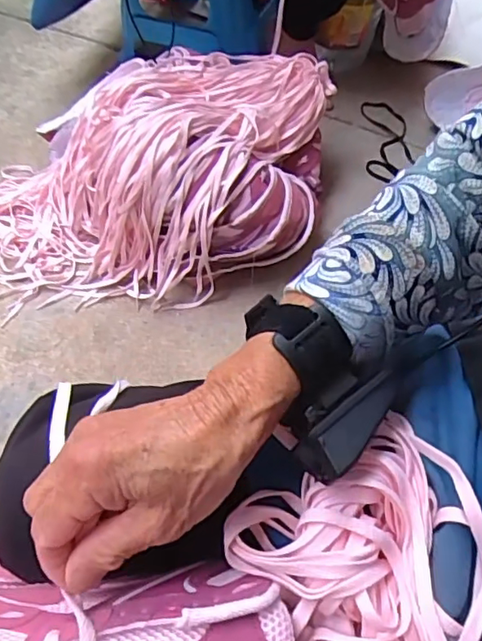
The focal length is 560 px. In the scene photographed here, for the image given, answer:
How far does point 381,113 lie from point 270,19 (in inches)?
12.30

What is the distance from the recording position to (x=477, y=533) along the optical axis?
30.6 centimetres

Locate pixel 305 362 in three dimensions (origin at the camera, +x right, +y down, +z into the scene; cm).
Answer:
(3.2, 2.1, 28.5)

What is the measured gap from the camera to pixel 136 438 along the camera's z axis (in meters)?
0.26

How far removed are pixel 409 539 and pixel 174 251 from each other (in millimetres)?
604

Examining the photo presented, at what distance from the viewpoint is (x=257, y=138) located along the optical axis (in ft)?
2.79

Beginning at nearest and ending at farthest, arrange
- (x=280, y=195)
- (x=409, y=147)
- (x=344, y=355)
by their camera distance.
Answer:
(x=344, y=355)
(x=280, y=195)
(x=409, y=147)

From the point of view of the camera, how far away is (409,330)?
1.069 ft

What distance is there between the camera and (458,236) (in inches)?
12.11

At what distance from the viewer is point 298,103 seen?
2.928 feet

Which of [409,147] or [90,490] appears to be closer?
[90,490]

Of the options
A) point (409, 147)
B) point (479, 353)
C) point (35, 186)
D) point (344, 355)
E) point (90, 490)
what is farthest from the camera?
point (409, 147)

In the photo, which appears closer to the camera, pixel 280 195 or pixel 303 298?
pixel 303 298

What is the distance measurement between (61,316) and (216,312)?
24.5cm

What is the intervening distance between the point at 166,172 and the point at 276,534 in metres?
0.58

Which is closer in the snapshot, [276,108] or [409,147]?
[276,108]

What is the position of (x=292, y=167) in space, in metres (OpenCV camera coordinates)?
(0.083, -0.249, 0.919)

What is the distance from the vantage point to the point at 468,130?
12.08 inches

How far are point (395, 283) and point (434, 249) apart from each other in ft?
0.10

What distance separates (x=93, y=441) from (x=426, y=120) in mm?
1093

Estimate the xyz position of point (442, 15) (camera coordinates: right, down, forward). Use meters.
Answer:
(0.419, -0.634, 1.188)

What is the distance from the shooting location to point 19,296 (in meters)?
0.90

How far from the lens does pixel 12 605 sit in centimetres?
28.8
